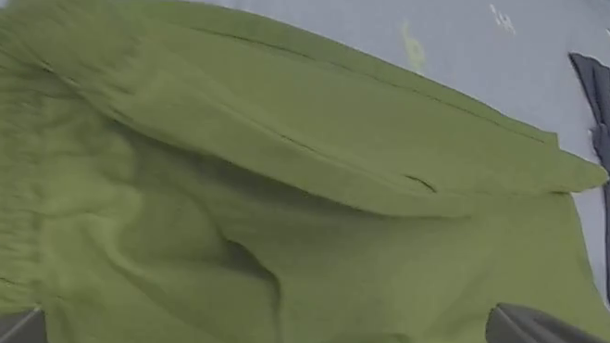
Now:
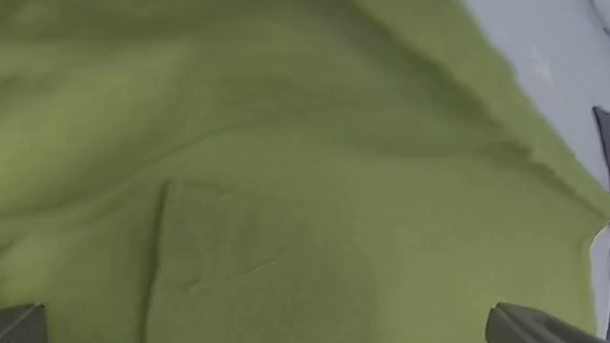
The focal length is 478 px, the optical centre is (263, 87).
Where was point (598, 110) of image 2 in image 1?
[575, 56]
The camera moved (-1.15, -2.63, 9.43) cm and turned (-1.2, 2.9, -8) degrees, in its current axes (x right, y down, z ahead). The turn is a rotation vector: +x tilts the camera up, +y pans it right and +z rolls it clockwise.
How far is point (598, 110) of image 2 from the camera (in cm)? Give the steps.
In image 1: (575, 56)
Lens distortion: too large to triangulate
Estimated depth ≈ 53.1 cm
